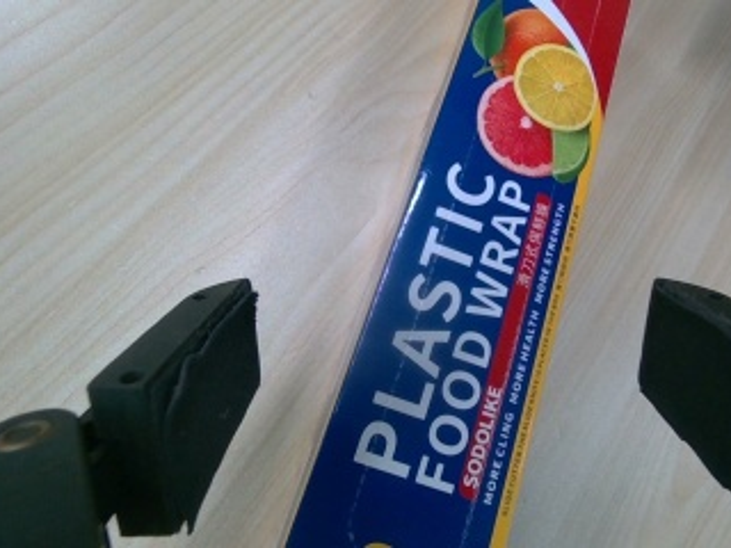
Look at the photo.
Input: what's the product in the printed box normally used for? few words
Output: covering and wrapping food
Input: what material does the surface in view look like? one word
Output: Wood
Input: How much farther off is point (615, 106) than point (21, 179)? Measure in inches. Tell me briefly.
Output: Just about 1.8 inches.
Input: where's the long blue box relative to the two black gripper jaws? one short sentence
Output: The blue box is between the two black gripper jaws.
Input: How much further from the camera does point (174, 94) appear to be than point (476, 494)? Measure in inches. Tell me briefly.
Output: Around 2.4 inches deeper.
Input: closest to cam between point (199, 380) and the wrap box at (464, 343)? Tell me briefly.
Output: It looks like point (199, 380) is nearer.
Input: Figure out whether point (508, 256) or point (17, 53) is nearer the camera. Tell me briefly.
Output: Closer: point (508, 256)
